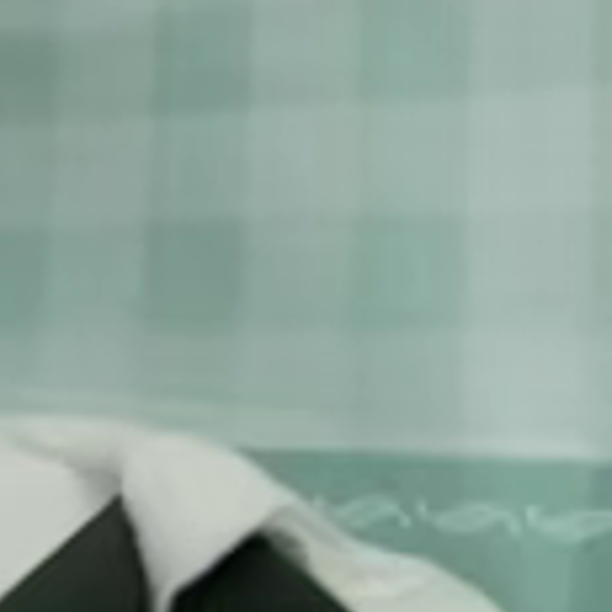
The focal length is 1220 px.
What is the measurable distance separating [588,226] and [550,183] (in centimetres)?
1.9

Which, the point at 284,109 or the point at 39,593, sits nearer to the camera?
the point at 39,593

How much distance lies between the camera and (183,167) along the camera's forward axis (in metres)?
0.451

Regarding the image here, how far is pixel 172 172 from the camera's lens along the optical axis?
452mm

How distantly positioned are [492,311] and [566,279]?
26 mm

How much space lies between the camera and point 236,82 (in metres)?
0.449

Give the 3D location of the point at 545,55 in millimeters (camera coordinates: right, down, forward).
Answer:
(80, -85, 425)

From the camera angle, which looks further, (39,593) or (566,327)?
(566,327)

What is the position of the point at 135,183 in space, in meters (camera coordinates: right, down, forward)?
(-0.064, -0.046, 0.455)

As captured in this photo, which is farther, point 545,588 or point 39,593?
point 545,588

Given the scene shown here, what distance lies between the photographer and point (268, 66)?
447 mm

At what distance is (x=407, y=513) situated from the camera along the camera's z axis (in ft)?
1.370

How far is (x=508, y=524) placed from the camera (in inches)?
16.10

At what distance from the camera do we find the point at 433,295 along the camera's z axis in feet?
1.389

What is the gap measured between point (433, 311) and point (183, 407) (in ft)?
0.314

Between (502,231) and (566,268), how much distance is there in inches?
0.95

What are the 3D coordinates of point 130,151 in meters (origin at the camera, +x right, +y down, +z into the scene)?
(-0.066, -0.059, 0.457)

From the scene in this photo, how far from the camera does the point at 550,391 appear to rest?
410 millimetres

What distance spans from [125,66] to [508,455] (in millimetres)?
200

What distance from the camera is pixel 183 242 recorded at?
0.448 meters

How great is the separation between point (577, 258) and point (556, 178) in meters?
0.028
